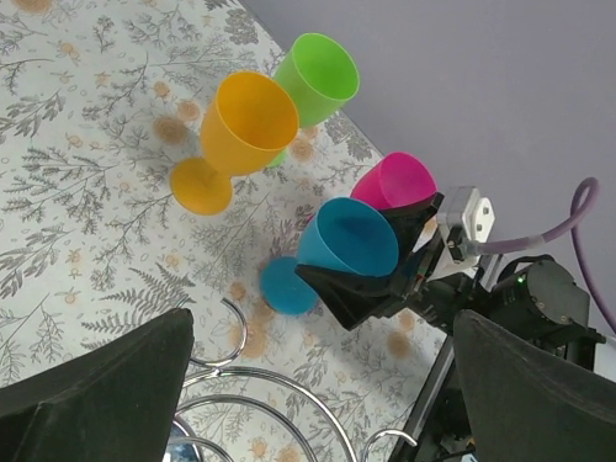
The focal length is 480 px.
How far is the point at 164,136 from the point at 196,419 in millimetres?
325

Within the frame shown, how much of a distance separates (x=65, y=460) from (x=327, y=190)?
61.4cm

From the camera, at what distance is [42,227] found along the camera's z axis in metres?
0.480

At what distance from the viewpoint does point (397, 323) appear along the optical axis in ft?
2.172

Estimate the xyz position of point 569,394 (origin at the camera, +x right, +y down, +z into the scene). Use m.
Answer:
(0.045, 0.028, 0.079)

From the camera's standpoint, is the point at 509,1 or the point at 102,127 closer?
the point at 102,127

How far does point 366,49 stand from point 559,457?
723 mm

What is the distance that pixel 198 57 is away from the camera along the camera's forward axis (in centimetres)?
65.0

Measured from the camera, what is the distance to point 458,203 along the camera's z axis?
0.368 m

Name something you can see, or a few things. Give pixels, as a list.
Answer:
- blue wine glass (348, 235)

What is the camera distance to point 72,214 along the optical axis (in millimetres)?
498

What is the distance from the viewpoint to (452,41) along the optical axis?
651 mm

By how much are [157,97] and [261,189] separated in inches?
6.52

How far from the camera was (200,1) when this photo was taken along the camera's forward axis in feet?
2.248

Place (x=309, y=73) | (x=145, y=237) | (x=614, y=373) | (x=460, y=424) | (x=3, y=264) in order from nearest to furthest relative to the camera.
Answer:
1. (x=614, y=373)
2. (x=3, y=264)
3. (x=145, y=237)
4. (x=309, y=73)
5. (x=460, y=424)

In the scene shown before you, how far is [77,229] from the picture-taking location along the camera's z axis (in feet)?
1.622

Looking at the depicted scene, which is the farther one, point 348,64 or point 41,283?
point 348,64

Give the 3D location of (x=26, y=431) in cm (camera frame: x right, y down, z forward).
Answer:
(-4.1, 2.9, 7.0)
